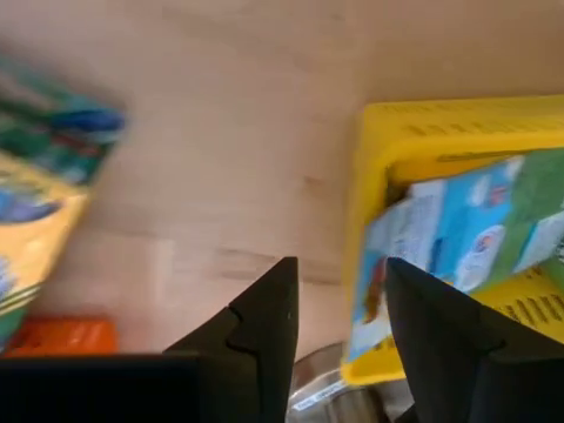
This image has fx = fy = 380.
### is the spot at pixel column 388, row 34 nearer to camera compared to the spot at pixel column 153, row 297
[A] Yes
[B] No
A

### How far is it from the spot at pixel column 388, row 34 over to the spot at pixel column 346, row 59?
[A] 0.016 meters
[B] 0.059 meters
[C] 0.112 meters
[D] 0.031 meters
A

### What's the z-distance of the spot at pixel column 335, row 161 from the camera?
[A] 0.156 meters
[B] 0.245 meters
A

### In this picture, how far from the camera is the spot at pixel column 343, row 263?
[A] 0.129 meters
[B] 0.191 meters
B

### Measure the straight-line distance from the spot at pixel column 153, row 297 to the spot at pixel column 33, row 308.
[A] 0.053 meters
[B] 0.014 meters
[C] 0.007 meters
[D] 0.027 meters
A

